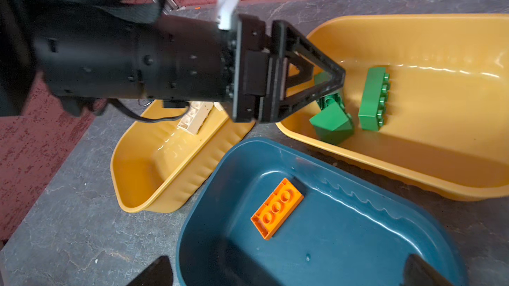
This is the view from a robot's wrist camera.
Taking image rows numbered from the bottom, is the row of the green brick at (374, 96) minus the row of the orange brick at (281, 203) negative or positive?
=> Positive
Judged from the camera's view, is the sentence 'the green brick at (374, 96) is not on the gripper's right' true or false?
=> False
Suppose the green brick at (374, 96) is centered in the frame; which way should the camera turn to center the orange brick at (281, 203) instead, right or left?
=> Left
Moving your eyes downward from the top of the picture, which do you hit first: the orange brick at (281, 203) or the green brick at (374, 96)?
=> The green brick
